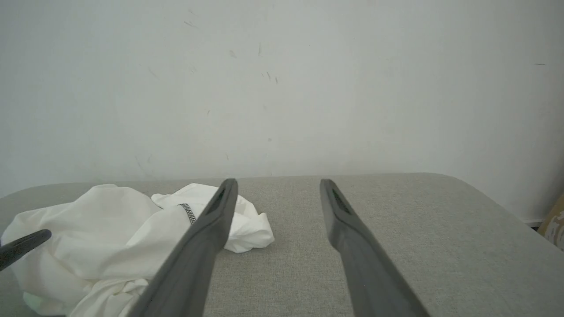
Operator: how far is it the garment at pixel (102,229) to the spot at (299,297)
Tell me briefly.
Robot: Roughly 23.1cm in a straight line.
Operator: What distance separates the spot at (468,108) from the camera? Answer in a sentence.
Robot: The camera is 56.7cm from the spot at (468,108).
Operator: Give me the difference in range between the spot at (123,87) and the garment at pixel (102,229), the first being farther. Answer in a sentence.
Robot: It's 30.5cm farther away.
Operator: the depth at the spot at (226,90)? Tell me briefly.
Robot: 54.6cm from the camera.
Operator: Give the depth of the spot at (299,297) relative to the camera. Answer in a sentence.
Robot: I'd say 23.4cm.
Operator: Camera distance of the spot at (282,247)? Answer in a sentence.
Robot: The spot at (282,247) sits about 29.6cm away.
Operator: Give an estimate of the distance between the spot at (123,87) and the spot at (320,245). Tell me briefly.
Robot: Approximately 59.6cm.
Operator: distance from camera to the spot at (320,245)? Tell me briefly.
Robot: Maybe 30.0cm.
